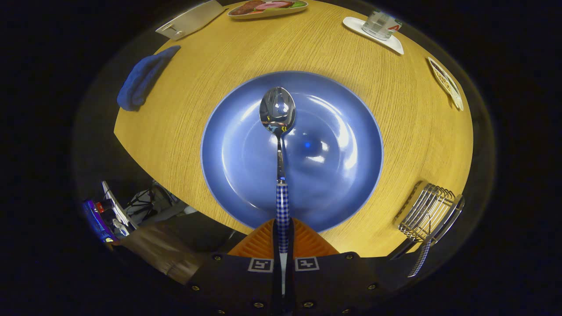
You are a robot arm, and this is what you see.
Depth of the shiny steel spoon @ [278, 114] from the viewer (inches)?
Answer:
5.6 inches
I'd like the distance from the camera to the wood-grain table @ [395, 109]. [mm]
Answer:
145 millimeters
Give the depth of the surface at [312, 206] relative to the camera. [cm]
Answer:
16.2 centimeters
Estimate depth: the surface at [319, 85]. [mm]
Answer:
134 millimeters
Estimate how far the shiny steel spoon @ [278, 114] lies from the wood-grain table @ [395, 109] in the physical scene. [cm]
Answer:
16.7 centimeters
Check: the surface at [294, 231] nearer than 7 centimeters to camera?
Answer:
no
